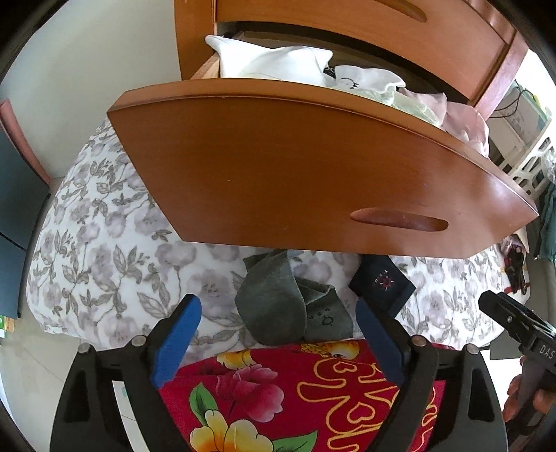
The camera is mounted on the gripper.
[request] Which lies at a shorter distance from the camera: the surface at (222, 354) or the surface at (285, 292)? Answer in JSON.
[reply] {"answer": "surface at (222, 354)"}
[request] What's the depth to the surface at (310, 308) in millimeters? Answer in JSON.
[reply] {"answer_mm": 274}
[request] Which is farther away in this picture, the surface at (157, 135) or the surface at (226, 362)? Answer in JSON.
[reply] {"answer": "surface at (226, 362)"}
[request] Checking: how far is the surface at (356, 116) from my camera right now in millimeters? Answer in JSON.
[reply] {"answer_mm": 70}
